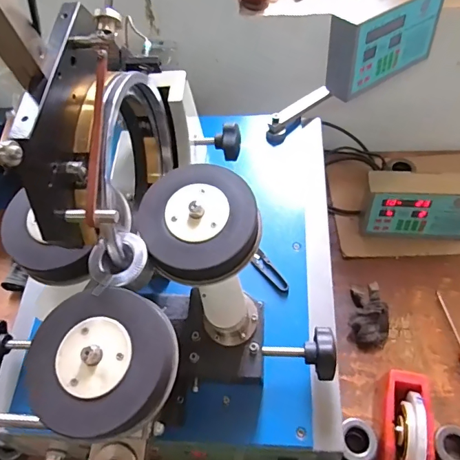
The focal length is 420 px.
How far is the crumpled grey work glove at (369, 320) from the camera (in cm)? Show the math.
Edges: (369, 283), (372, 349)
Physical size ≈ 12.4 cm
Size in pixels = √((372 - 369)² + (349 - 283)²) = 66 px
Depth = focal length · physical size / size in pixels = 420 · 12.4 / 66 = 78.9 cm
